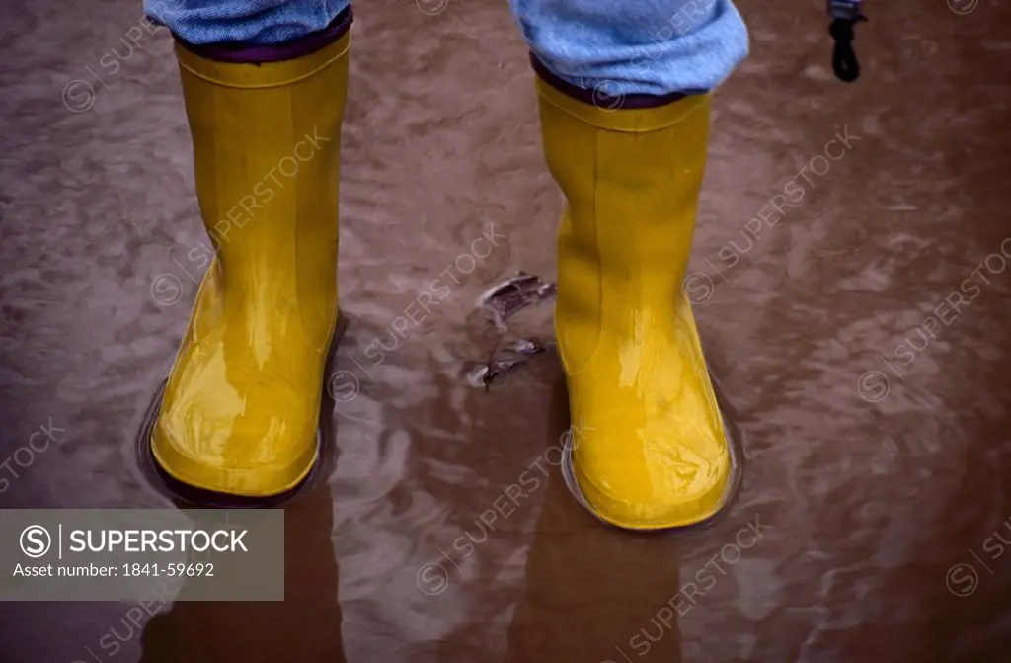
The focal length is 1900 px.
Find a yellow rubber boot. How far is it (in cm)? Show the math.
Position in the image: (257, 273)
Edge pixels: (237, 491), (277, 62)
Apparent size = √((277 - 237)² + (491 - 62)²) = 431 px
True size ≈ 24.5 cm
Distance from the camera = focal length · true size / apparent size = 1900 · 24.5 / 431 = 108.0 cm
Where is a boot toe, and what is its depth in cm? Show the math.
Position in the image: (239, 437)
Edge pixels: (152, 441), (316, 434)
Apparent size = √((316 - 152)² + (441 - 434)²) = 164 px
True size ≈ 9.3 cm
Distance from the camera = focal length · true size / apparent size = 1900 · 9.3 / 164 = 107.7 cm
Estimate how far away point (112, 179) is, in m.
1.31
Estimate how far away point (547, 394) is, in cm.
117.4
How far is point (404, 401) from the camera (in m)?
1.17
